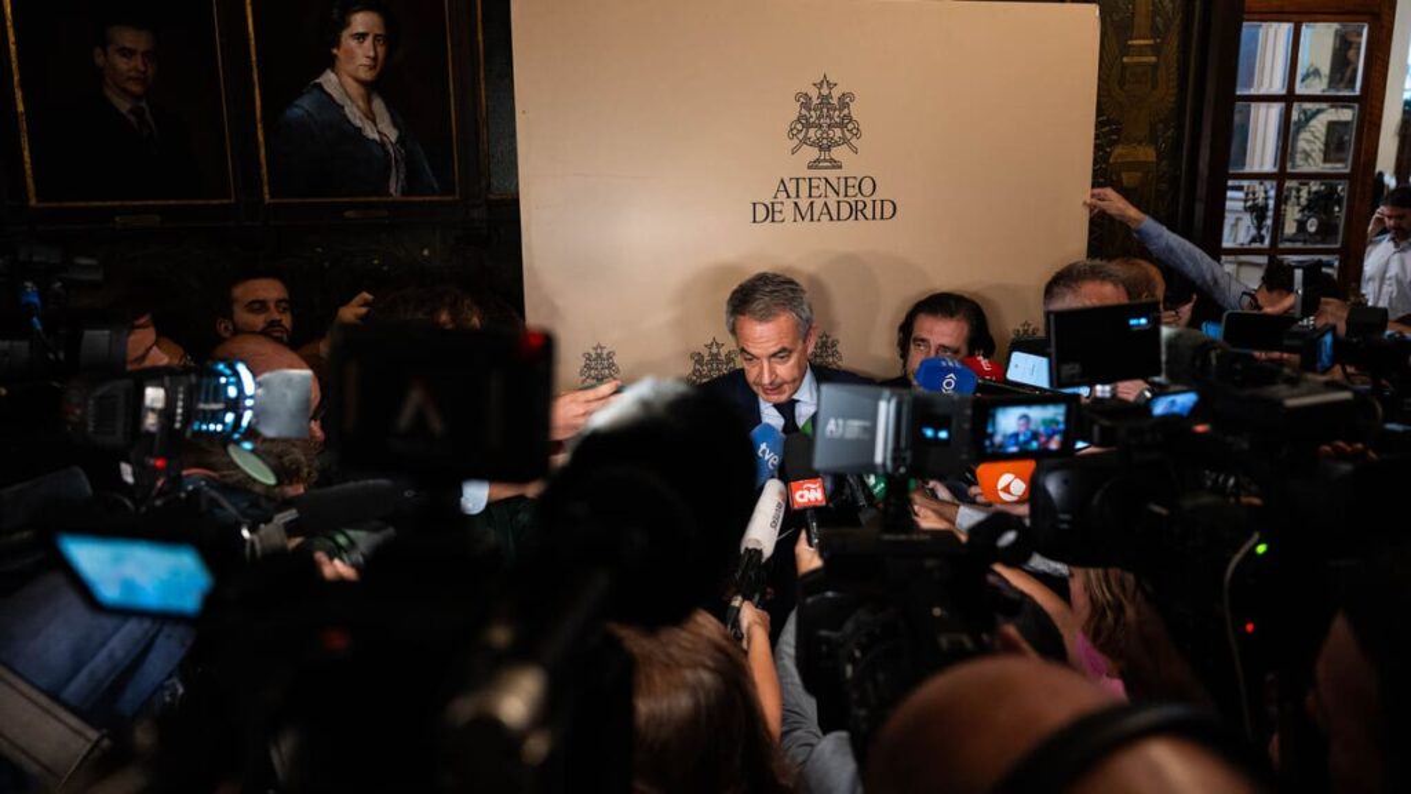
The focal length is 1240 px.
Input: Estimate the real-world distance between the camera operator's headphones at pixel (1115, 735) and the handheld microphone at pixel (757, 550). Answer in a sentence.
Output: As the crow flies, the camera operator's headphones at pixel (1115, 735) to the handheld microphone at pixel (757, 550) is 1.08 m.
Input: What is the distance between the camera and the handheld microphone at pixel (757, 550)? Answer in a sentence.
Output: The handheld microphone at pixel (757, 550) appears at a camera distance of 1.81 m.
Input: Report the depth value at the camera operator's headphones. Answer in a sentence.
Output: From the lens, the camera operator's headphones is about 0.75 m away.
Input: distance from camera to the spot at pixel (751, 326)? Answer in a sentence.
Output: From where the picture was taken, the spot at pixel (751, 326) is about 2.47 m away.
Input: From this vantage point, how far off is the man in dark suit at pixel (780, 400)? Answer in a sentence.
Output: The estimated depth of the man in dark suit at pixel (780, 400) from the camera is 2.54 m.
